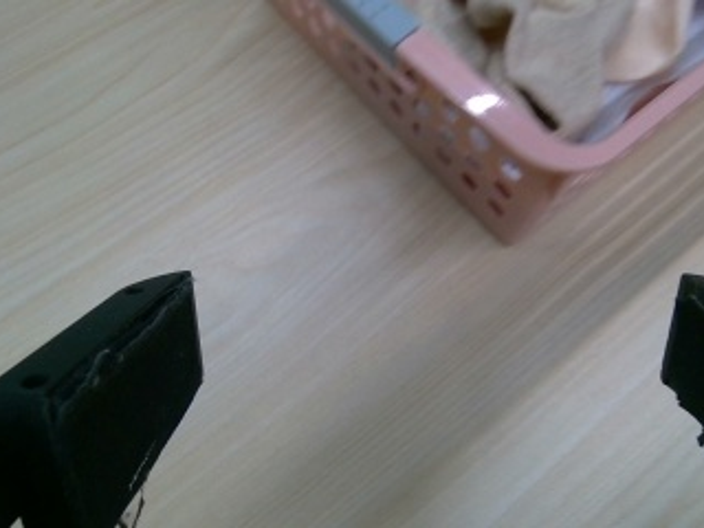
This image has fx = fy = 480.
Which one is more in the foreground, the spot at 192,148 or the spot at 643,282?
The spot at 643,282
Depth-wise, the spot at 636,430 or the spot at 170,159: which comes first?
The spot at 636,430
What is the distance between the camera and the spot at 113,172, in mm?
231 mm
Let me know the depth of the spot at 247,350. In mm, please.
197 mm
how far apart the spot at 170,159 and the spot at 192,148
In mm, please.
11 mm
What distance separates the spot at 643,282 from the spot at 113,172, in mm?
242 mm
